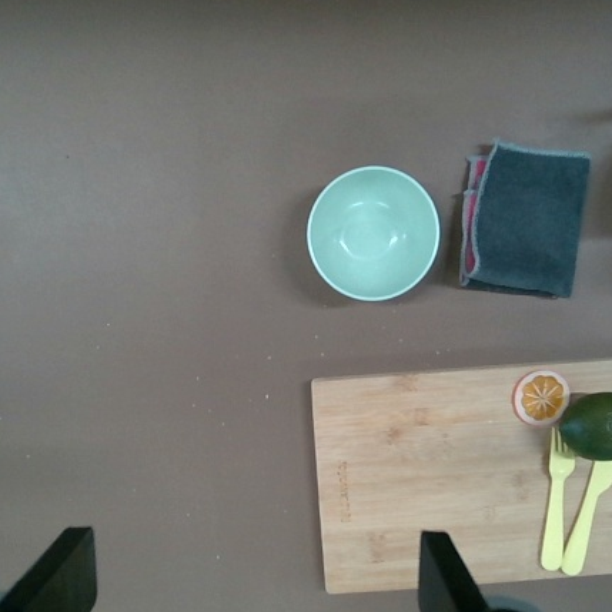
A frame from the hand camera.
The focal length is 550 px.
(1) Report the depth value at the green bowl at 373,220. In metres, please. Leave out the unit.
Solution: 0.534
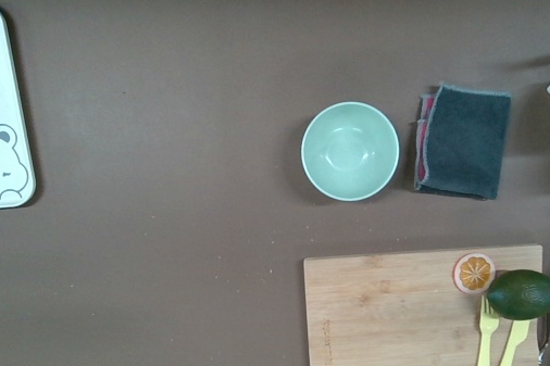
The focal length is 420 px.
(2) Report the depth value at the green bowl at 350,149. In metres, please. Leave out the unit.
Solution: 0.553
